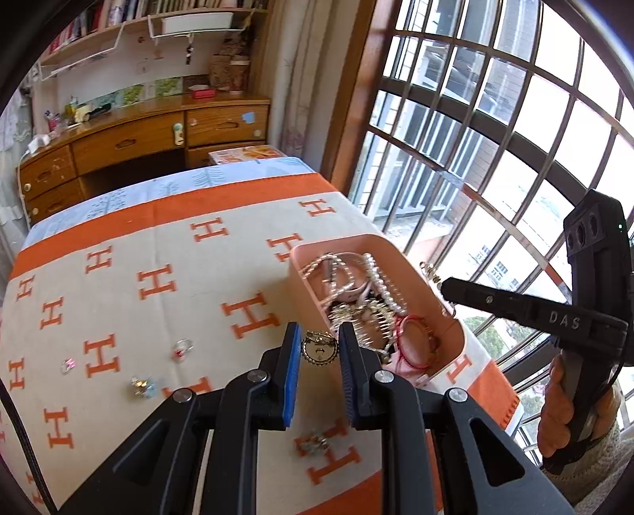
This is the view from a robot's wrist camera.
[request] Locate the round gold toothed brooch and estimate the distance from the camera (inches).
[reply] x=319, y=350, 4.8 inches
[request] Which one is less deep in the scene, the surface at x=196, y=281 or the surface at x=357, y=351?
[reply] the surface at x=357, y=351
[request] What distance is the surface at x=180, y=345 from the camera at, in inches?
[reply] 7.8 inches
